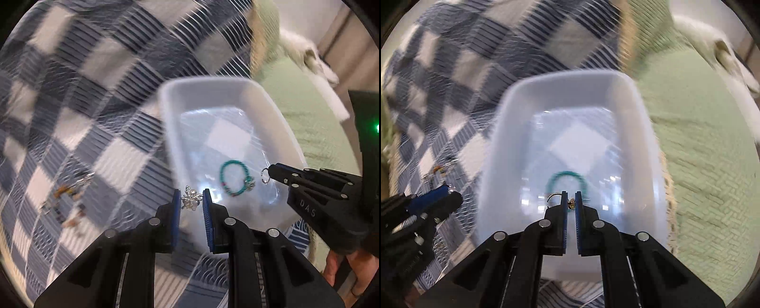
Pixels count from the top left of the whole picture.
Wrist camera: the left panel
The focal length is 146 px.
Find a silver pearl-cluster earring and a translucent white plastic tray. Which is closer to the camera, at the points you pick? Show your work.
Silver pearl-cluster earring: at (190, 198), depth: about 12.5 cm
Translucent white plastic tray: at (170, 132), depth: about 19.5 cm
Depths: 12.5 < 19.5
Closer: silver pearl-cluster earring
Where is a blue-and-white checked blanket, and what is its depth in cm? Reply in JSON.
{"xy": [82, 94], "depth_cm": 20.1}
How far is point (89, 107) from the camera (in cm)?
22.6
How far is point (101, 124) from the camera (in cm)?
25.4
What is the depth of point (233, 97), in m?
0.30
